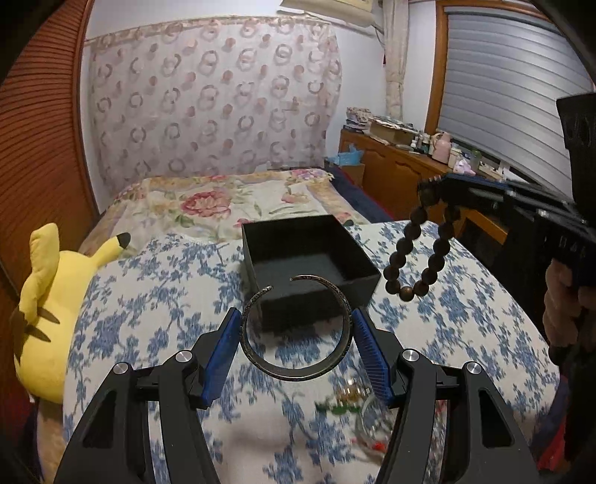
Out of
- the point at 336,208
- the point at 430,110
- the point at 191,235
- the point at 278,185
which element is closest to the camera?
the point at 191,235

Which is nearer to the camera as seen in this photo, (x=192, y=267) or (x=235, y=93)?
(x=192, y=267)

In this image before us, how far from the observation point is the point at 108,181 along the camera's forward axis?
1493 millimetres

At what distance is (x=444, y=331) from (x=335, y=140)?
7.549 feet

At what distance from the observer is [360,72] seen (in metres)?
1.715

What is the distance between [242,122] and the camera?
1732mm

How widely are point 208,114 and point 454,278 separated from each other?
2.023 meters

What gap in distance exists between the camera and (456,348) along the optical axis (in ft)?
0.711

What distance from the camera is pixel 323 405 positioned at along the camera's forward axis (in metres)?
0.171

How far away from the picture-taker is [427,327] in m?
0.244

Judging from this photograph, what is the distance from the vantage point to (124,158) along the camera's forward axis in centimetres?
145.7

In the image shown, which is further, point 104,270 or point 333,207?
point 333,207

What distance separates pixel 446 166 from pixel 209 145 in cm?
192.4

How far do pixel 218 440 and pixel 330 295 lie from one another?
0.173 metres

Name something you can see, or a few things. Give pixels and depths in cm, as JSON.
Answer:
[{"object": "quilt", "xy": [148, 298], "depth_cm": 24.3}]

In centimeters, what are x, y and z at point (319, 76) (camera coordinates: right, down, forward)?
(20.5, -163.2, 164.0)

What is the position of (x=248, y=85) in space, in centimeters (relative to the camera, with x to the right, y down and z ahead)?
(-41.6, -142.8, 153.9)

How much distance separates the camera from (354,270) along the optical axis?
27.8 centimetres
